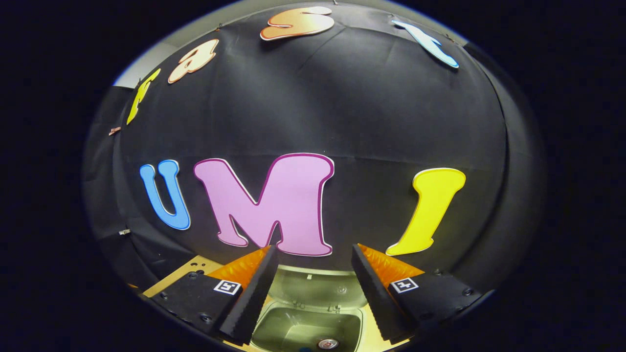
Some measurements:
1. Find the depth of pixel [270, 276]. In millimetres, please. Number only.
103
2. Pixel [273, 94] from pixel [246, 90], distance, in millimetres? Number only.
69
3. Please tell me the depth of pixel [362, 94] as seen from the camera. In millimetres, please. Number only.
239
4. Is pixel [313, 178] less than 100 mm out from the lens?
no
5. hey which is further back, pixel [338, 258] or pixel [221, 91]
pixel [338, 258]
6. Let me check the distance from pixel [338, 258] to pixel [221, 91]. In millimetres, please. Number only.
566
